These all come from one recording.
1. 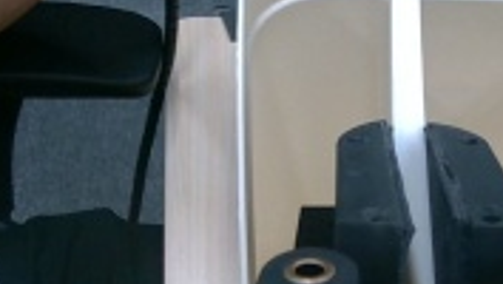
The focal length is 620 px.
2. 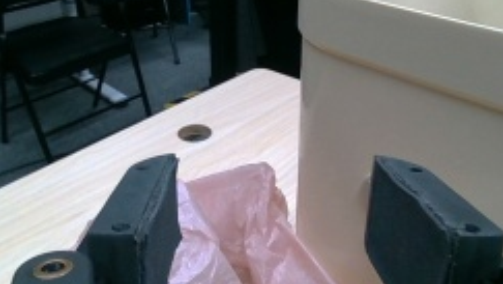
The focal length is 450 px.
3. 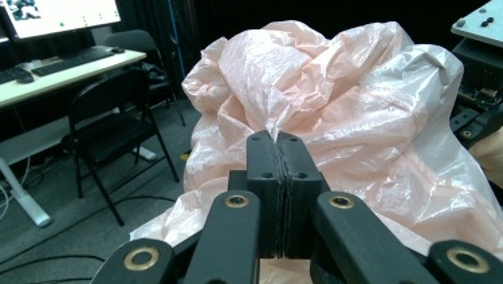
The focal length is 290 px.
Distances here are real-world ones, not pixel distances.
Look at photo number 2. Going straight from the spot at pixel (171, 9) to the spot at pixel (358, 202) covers 2.64 m.
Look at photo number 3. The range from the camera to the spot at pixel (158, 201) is 1.72 m.
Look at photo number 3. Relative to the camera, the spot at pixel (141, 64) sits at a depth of 2.25 m.
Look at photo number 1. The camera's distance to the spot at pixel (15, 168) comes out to 1.29 m.
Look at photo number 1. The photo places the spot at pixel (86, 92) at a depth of 0.51 m.
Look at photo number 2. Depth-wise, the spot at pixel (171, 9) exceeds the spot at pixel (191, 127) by 1.98 m.
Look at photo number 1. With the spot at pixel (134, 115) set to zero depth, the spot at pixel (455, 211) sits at -1.32 m.
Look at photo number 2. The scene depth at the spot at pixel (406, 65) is 0.15 m.
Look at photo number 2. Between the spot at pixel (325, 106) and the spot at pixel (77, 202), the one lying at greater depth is the spot at pixel (77, 202).
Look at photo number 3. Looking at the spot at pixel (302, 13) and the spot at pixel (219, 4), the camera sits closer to the spot at pixel (302, 13).
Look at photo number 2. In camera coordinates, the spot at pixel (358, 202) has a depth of 0.20 m.
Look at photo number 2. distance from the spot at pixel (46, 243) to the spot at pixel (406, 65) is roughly 0.43 m
